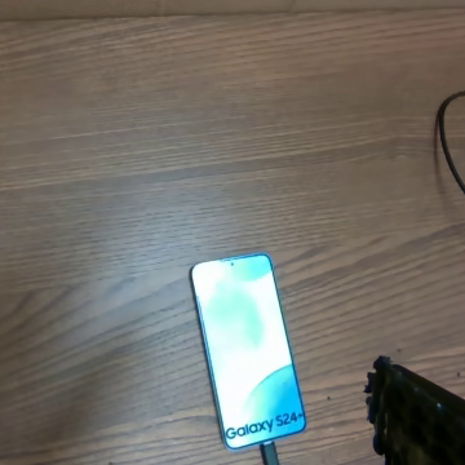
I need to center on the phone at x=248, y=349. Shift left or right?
right
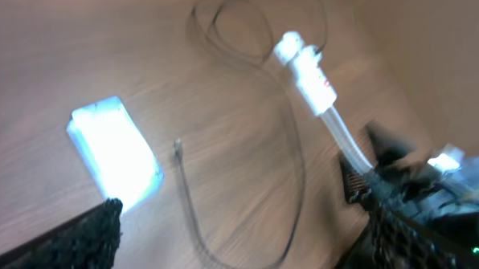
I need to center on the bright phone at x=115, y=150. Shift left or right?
left
